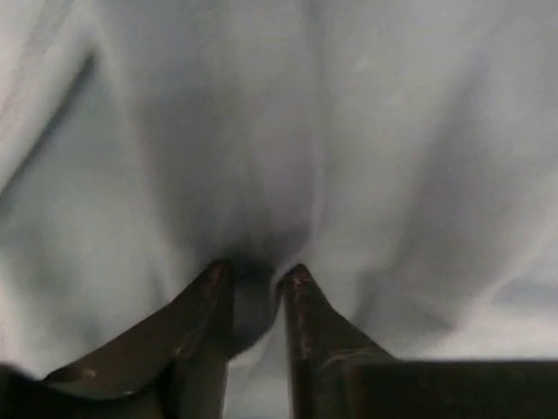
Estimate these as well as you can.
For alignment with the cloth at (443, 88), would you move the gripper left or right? right
